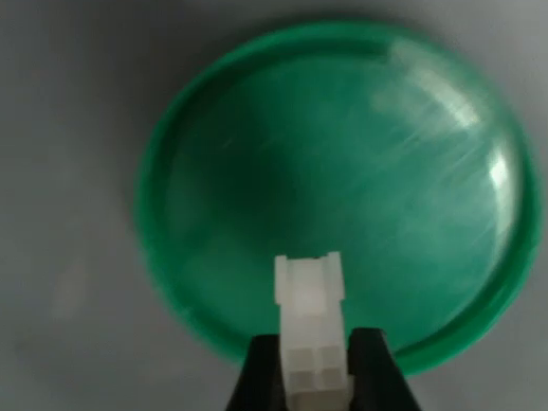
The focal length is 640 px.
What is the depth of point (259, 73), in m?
0.123
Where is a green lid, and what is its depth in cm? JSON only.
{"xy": [339, 184], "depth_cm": 13.3}
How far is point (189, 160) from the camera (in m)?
0.134
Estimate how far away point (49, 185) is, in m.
0.143
